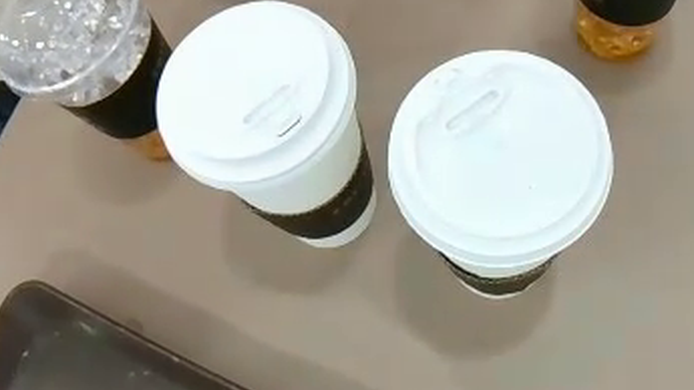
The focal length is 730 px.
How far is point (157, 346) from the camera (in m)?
0.425
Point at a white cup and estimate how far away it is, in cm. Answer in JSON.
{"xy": [258, 119], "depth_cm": 29.6}
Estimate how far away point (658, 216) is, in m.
0.425
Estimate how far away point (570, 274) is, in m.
0.425
